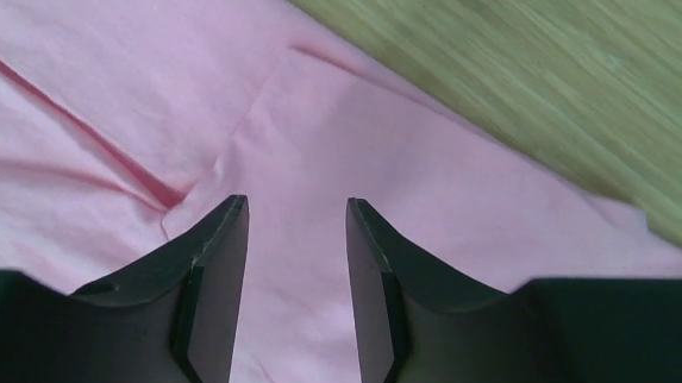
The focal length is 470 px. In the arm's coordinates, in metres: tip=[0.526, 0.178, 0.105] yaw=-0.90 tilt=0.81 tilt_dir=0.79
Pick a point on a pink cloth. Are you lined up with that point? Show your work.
Pink cloth: at (117, 81)
Where the gripper would land if lowered vertically: (317, 175)
Gap right in the picture ≈ -0.105 m
Gap up in the picture ≈ 0.048 m
Picture right, in the arm's axes = (cos(yaw), sin(yaw)) = (cos(-0.90), sin(-0.90)) = (0.622, -0.783)
Picture up, in the arm's axes = (-sin(yaw), cos(yaw)) = (0.783, 0.622)
Move = gap right × picture right + gap up × picture up = -0.105 × (0.622, -0.783) + 0.048 × (0.783, 0.622) = (-0.028, 0.112) m
New position = tip + move = (0.526, 0.178) + (-0.028, 0.112) = (0.498, 0.290) m
Distance to move = √((-0.028)² + 0.112²) = 0.115 m
Lined up (within 0.02 m)? 0.115 ≥ 0.02, so no
